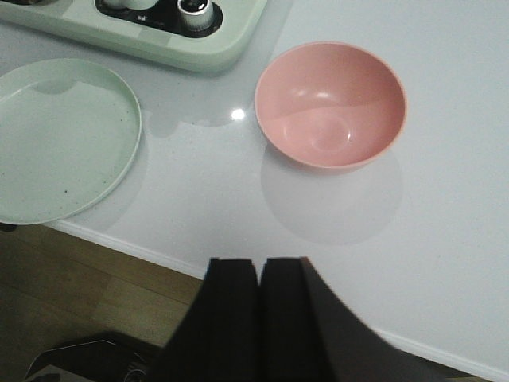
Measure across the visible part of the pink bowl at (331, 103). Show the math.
True size ≈ 13.3 cm
Opposite edges: (255, 100), (405, 109)
Apparent size = √((405 - 255)² + (109 - 100)²) = 150 px
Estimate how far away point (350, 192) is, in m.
0.379
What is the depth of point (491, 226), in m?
0.362
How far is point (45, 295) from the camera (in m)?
1.156
